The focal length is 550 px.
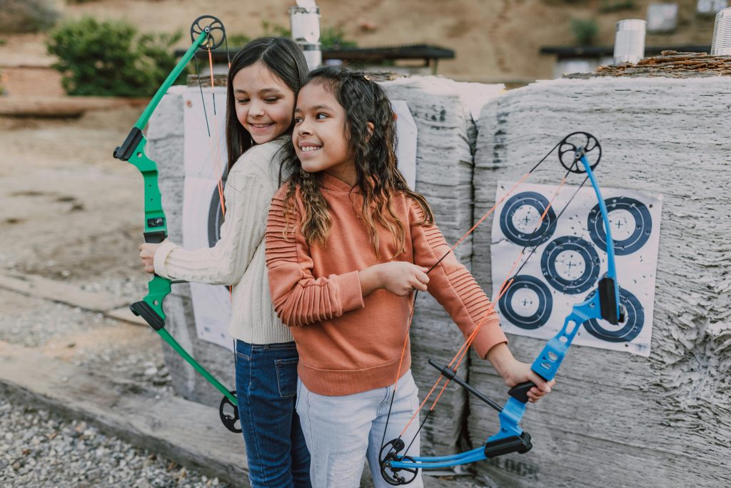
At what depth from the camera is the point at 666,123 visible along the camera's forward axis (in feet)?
4.73

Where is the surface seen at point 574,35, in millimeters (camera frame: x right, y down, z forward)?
(5947, -5937, 15703)

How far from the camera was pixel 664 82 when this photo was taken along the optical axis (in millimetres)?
1441

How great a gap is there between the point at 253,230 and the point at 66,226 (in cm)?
494

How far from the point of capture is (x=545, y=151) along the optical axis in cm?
160

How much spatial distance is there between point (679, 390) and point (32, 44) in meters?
20.1

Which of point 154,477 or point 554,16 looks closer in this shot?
point 154,477

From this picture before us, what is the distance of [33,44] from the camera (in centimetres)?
1695

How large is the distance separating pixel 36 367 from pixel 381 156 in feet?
7.67

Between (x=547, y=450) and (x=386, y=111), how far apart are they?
1.22m

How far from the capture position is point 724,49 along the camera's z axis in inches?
61.6

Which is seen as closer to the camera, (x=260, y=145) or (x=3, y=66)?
(x=260, y=145)

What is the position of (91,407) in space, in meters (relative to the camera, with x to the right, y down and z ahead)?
(-1.18, 0.70, 2.37)

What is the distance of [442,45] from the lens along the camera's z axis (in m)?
17.0

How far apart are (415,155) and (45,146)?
9.21m

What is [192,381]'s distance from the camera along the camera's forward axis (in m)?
2.47

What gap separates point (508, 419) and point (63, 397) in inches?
83.7

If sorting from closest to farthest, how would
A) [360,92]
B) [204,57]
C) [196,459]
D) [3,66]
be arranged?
1. [360,92]
2. [196,459]
3. [204,57]
4. [3,66]

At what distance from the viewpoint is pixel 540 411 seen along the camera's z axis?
176 cm

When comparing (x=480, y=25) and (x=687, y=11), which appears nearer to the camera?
(x=687, y=11)

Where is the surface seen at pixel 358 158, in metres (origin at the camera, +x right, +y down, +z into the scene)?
(-0.02, -0.19, 1.20)

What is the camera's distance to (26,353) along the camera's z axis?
2.83 metres

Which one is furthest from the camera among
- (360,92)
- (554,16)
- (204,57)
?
(554,16)
